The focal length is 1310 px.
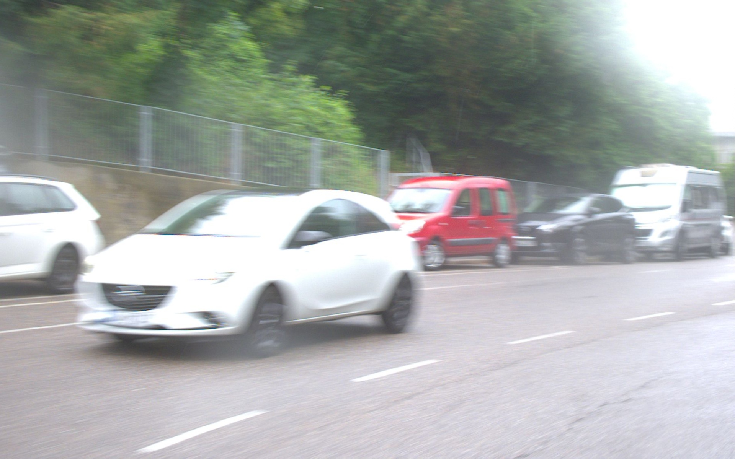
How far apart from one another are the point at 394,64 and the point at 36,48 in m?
17.3

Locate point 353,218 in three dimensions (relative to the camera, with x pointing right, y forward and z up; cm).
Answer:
(-12, 1273, 6)

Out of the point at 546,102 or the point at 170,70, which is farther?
the point at 546,102

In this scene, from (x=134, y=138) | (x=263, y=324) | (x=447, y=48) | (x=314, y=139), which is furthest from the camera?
(x=447, y=48)

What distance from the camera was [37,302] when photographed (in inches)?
584

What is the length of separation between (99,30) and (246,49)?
1207cm

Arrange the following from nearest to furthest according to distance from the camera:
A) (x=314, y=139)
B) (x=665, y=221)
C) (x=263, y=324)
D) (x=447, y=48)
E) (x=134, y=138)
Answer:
(x=263, y=324)
(x=134, y=138)
(x=314, y=139)
(x=665, y=221)
(x=447, y=48)

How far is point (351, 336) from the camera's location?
12.8m

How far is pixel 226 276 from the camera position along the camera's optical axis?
11.3 m

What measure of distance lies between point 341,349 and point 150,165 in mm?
13267

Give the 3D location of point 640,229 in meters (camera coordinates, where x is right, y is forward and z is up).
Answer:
(6.31, 30.09, -0.10)

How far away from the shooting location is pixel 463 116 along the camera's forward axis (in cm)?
3825

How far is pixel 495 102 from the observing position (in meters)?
35.3

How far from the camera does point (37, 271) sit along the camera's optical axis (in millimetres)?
15853

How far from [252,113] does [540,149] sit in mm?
11949

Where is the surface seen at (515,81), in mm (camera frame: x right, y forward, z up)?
(3960, 34464, 3749)

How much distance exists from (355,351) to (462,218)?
1280 cm

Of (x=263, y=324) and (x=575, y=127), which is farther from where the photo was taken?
(x=575, y=127)

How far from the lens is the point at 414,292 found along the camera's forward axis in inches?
530

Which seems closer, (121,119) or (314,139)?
(121,119)

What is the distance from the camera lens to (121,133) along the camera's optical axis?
24.4m

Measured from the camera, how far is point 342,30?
138 feet

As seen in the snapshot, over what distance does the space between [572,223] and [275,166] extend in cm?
638
